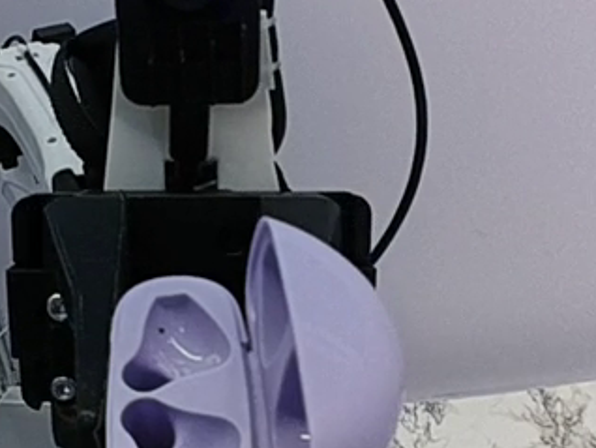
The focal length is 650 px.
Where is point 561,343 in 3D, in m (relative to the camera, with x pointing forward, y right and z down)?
(0.708, 0.310, 0.140)

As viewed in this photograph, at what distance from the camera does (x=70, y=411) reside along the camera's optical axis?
0.497 ft

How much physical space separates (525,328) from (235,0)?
0.647 meters

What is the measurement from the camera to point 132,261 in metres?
0.161

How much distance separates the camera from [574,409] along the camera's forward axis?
0.608 meters

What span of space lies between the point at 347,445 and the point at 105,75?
19.1cm

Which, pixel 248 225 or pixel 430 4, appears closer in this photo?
pixel 248 225

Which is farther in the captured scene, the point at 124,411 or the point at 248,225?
the point at 248,225

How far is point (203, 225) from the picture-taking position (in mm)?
162

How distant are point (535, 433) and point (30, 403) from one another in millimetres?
537

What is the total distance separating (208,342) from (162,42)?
8.5 centimetres

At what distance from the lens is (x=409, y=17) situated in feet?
1.993

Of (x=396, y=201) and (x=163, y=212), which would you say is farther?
(x=396, y=201)

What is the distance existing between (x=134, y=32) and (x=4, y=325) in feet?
2.326

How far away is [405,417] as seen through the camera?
0.645 m

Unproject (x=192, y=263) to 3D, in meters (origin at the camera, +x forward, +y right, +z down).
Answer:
(0.164, -0.027, 0.010)

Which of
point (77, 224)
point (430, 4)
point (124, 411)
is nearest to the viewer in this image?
point (124, 411)

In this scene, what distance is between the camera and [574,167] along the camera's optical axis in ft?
2.119

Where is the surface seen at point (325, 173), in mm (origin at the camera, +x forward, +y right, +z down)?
(664, 28, -52)

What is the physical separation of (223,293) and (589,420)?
60.8 cm

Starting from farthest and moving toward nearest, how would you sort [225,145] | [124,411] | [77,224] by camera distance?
[225,145] > [77,224] > [124,411]

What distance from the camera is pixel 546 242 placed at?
673 millimetres

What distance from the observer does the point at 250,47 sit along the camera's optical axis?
152 mm
